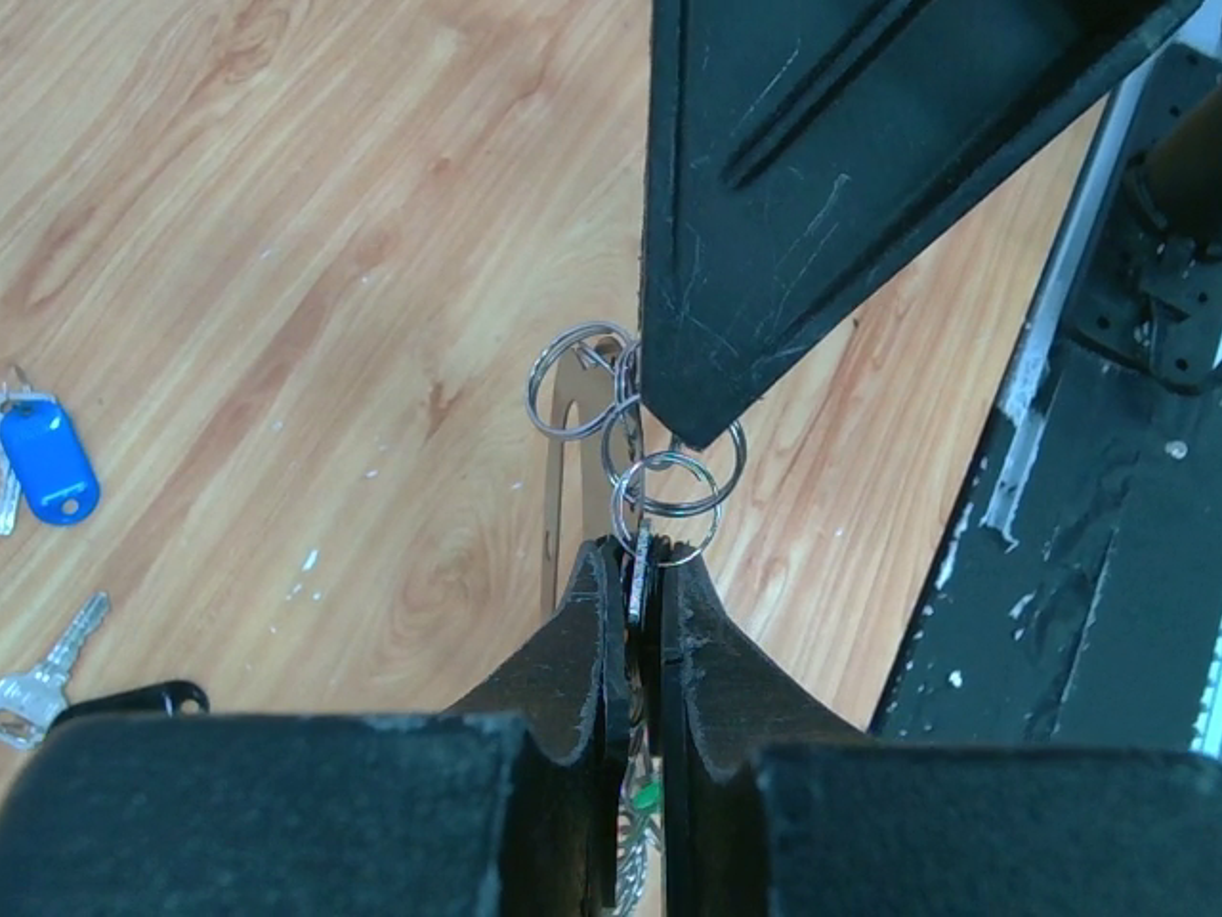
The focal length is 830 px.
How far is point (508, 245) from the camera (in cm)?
34.9
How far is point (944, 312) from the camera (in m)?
0.37
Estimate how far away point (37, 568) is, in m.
0.28
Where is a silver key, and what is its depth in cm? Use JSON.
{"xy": [27, 698], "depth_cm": 27.0}
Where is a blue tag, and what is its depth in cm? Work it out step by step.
Location: (39, 438)
Edge pixels: (22, 401), (76, 521)
Span in pixels = √((76 - 22)² + (521 - 401)²) = 132 px
True span ≈ 4.9 cm
Distance from the camera = focal length × true span / span in pixels = 830 × 4.9 / 132 = 30.8 cm
